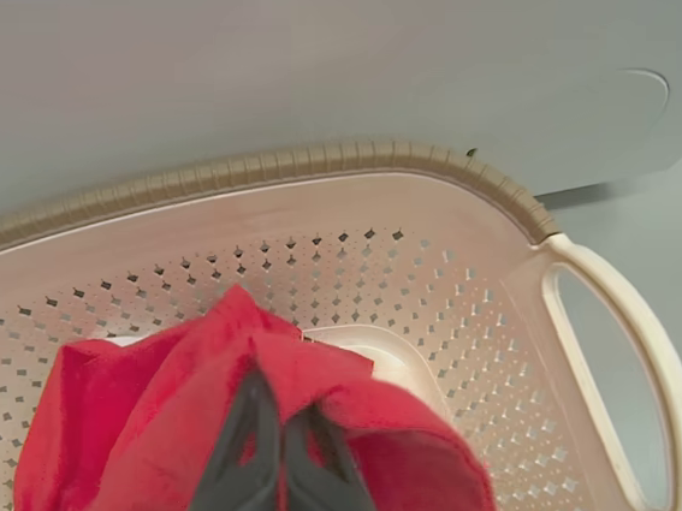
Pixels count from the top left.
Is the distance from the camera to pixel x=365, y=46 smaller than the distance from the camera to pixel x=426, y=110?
Yes
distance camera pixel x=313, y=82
~8.0 inches
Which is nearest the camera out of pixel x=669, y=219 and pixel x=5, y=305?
Pixel x=5, y=305
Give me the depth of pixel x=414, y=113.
~9.5 inches
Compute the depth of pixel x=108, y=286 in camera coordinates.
~9.1 inches
